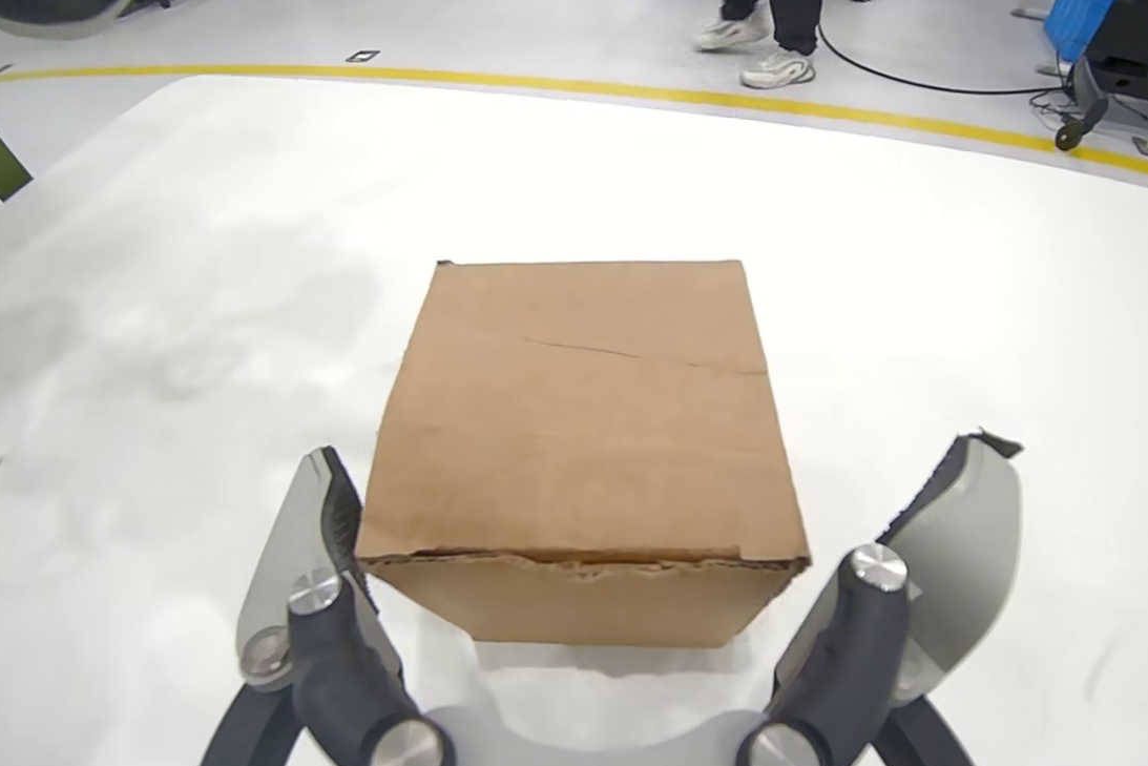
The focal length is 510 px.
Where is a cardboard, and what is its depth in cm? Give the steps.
Pixel: (580, 466)
Endpoints: (375, 454), (785, 454)
Apparent size = 785 − 375 = 410 px
Real size ≈ 8.2 cm
Distance = focal length × real size / apparent size = 510 × 8.2 / 410 = 10.2 cm
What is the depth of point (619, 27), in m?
2.201
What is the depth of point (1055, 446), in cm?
19.5
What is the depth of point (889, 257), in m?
0.255
